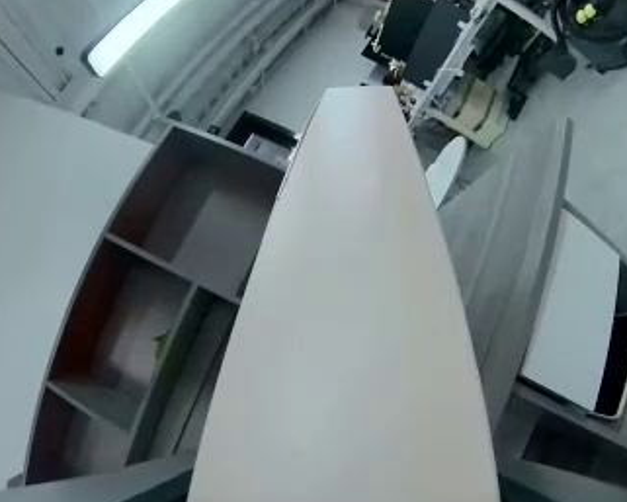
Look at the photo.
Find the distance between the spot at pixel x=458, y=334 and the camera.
7.5 cm
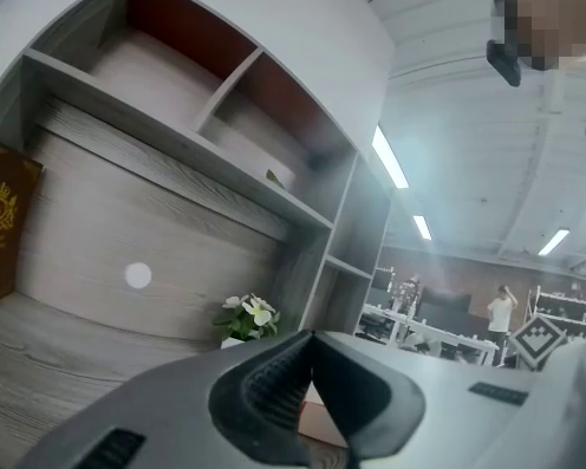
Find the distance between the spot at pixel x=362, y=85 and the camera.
64.9 cm
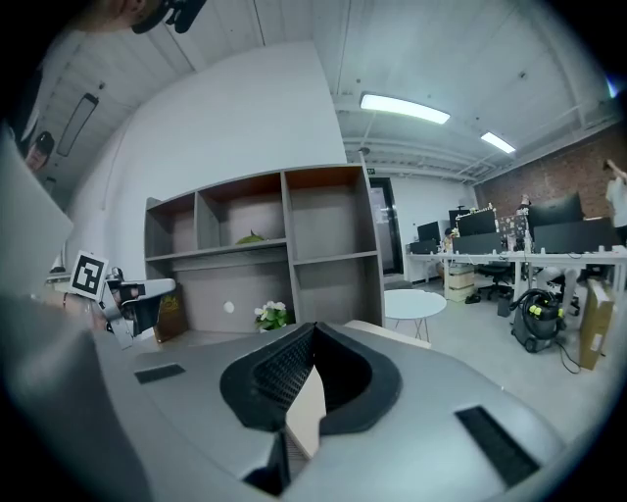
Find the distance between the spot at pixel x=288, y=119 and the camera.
56.7 cm
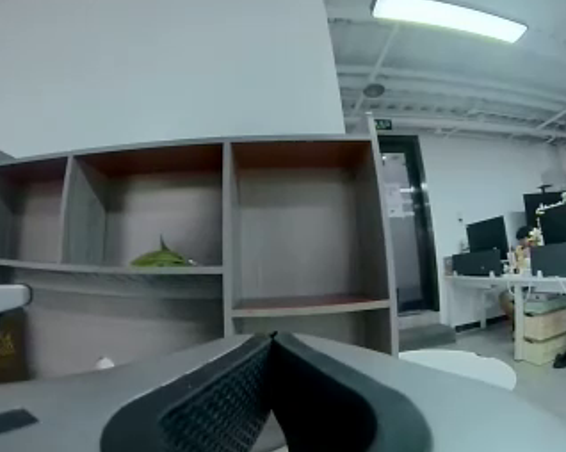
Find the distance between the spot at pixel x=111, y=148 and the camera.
42.2 cm
